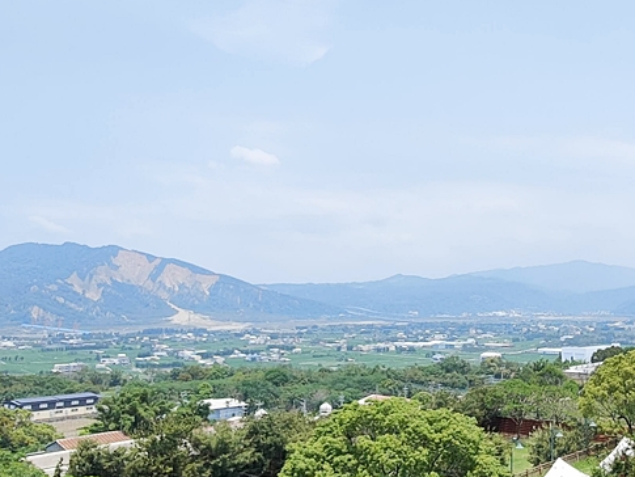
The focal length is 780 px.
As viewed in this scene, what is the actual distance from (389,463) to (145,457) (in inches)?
623

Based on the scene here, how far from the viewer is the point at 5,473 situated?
53.8ft

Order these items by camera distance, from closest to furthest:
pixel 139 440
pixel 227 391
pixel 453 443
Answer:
pixel 453 443, pixel 139 440, pixel 227 391

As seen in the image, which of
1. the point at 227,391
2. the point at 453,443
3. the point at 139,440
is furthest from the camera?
the point at 227,391

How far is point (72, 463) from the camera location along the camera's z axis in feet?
98.4

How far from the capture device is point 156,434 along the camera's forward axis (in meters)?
30.3

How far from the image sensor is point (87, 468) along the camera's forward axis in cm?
2978

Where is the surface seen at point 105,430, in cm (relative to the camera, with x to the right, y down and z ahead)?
(-1097, 1030, 4479)

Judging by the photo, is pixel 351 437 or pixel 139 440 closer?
pixel 351 437

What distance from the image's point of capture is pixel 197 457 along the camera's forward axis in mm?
30406

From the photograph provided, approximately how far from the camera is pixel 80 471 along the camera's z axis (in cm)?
2979

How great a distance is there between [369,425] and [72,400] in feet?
234

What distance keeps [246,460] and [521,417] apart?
13.8 metres

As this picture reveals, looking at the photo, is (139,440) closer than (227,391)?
Yes

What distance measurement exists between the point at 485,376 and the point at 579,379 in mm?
18782

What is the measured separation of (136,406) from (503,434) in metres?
19.5

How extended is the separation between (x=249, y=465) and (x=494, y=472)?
54.4 feet

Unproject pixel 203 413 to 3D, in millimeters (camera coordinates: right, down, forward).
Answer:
(-4797, 7783, 36270)

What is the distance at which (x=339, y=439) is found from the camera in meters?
17.0

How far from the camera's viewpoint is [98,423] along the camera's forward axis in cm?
4605

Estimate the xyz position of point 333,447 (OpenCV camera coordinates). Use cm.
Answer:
(41, 445, 1686)

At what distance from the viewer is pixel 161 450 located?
1172 inches
